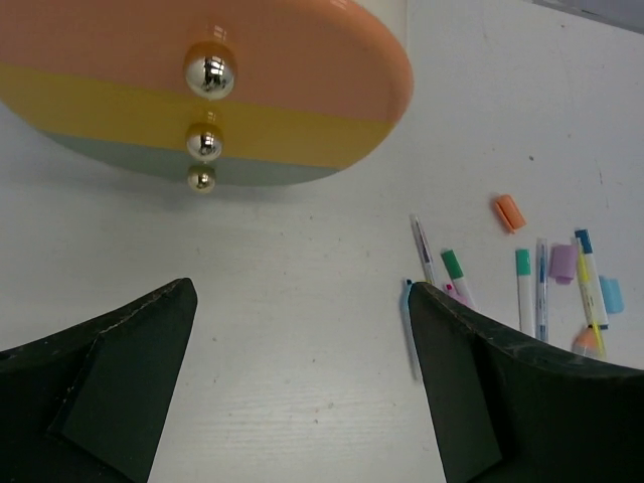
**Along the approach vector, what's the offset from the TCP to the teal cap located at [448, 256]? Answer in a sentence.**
The fingertips would draw even with the teal cap located at [448, 256] after a forward move of 17.9 centimeters.

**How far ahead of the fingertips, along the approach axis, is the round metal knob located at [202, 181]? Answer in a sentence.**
Only counting the approach direction, the round metal knob located at [202, 181] is forward of the fingertip plane by 15.0 centimeters.

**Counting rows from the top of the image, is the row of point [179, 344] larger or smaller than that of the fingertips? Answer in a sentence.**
The row number is larger for point [179, 344].

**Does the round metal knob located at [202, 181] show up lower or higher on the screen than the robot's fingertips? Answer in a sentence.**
In the photo, the round metal knob located at [202, 181] appears higher than the robot's fingertips.

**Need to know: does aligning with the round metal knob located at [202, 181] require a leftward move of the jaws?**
Yes

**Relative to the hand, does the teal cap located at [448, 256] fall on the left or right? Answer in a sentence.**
With respect to the fingers, the teal cap located at [448, 256] is located on the right.

